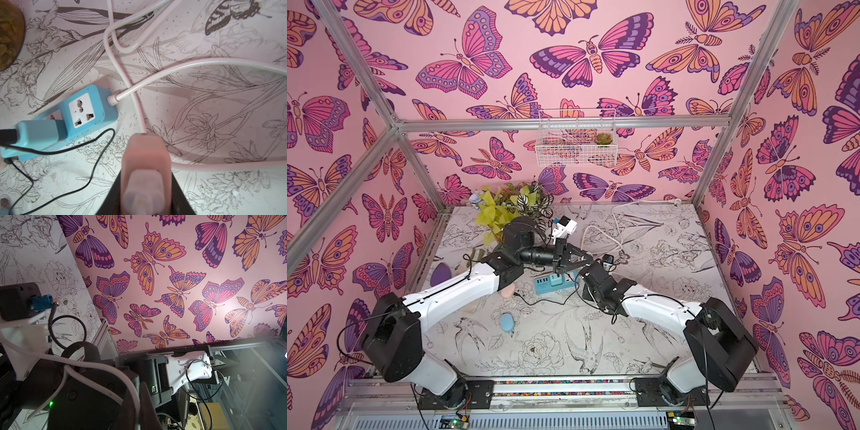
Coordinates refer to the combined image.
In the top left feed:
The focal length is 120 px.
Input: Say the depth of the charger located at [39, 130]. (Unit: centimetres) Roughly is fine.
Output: Approximately 13 cm
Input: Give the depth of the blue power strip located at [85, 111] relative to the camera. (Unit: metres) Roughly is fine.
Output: Approximately 0.15 m
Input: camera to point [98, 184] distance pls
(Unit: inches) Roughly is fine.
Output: Approximately 7 in
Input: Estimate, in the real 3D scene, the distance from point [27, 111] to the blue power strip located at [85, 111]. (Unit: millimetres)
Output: Approximately 162 mm
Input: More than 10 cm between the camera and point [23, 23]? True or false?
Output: True
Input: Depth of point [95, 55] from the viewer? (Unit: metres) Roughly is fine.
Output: Approximately 0.19 m
